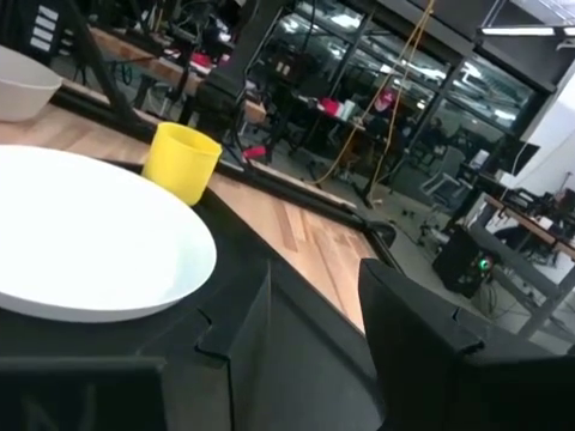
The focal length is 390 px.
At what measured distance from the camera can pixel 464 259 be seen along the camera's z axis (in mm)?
3358

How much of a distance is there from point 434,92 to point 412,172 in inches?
39.42

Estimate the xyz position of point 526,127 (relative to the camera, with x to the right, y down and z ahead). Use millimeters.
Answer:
(2911, -1073, 4708)

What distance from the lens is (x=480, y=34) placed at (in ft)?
14.81

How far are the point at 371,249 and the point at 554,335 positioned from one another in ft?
10.25

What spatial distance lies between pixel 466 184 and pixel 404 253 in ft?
4.93

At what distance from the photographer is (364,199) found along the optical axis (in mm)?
4831

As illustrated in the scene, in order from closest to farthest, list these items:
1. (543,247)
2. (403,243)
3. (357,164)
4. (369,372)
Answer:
(369,372)
(543,247)
(403,243)
(357,164)

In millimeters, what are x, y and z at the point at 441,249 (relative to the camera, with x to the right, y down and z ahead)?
(1568, 347, 3968)

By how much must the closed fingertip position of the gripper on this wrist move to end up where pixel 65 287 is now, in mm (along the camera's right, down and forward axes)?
(-185, 39, 196)

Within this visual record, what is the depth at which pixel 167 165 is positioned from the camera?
0.48 m

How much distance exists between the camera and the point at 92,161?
466mm

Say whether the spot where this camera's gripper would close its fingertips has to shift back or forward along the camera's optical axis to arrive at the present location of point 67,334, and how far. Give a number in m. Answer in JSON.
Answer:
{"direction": "forward", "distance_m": 0.165}

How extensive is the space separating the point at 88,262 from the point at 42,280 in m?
0.05

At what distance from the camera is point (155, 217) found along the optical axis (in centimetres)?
46.1

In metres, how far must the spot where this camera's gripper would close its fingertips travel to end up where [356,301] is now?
0.45

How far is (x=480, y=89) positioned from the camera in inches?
184.35

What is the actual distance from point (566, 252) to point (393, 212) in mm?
2177

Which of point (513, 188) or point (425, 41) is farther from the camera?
point (425, 41)

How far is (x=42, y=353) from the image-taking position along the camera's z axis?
0.834 ft

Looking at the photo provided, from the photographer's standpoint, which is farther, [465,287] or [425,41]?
[425,41]

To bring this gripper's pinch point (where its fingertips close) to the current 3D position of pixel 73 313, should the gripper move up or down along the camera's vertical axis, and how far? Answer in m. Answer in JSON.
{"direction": "down", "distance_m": 0.052}

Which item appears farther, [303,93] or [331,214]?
[303,93]

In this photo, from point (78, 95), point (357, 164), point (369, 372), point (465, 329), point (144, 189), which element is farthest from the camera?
point (357, 164)

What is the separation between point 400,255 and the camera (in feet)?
11.77

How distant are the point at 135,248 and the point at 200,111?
36.9cm

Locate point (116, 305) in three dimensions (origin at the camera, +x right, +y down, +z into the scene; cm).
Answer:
(-12.9, 6.8, 29.4)
